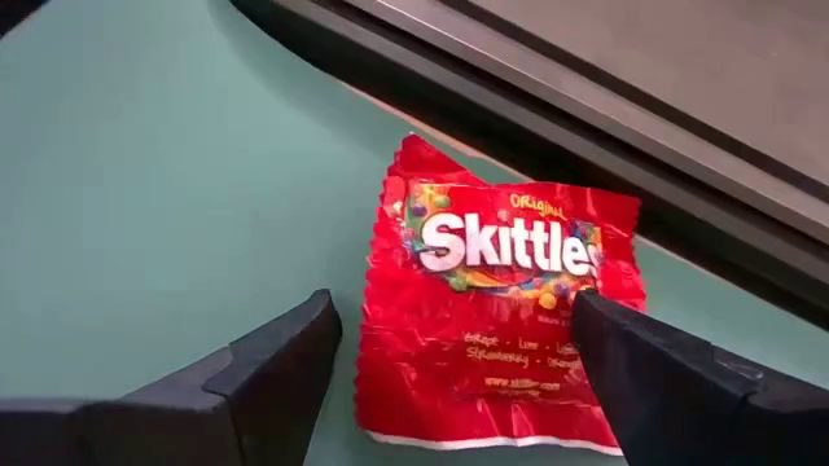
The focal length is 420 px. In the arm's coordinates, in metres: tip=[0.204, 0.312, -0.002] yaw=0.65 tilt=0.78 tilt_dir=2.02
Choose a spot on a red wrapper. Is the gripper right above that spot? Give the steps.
Red wrapper: pixel (487, 251)
Where the gripper would land: (456, 310)
Offset right in the picture: about 0.006 m
Offset up in the picture: about 0.013 m
Picture right, in the arm's axes = (cos(yaw), sin(yaw)) = (cos(0.65), sin(0.65)) = (0.796, 0.605)
Picture up, in the arm's axes = (-sin(yaw), cos(yaw)) = (-0.605, 0.796)
Move = offset right * picture right + offset up * picture up = 0.006 * (0.796, 0.605) + 0.013 * (-0.605, 0.796) = (-0.003, 0.014) m
Target = tip + move = (0.204, 0.312) + (-0.003, 0.014) = (0.201, 0.326) m
Distance to move = sqrt((-0.003)^2 + 0.014^2) = 0.014 m
Lined up (within 0.02 m)? 0.014 < 0.02, so yes
